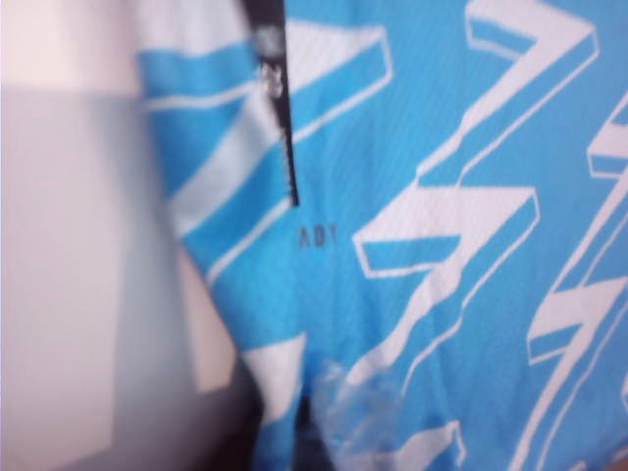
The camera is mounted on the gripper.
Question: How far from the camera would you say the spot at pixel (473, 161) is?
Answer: 0.149 metres

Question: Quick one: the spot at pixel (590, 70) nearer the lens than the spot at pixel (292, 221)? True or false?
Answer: False

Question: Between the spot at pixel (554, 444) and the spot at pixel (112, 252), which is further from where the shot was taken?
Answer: The spot at pixel (554, 444)

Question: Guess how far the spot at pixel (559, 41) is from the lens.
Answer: 0.178 metres

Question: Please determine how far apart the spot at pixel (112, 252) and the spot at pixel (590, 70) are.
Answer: 0.202 metres

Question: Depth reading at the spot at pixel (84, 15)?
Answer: 0.084 metres

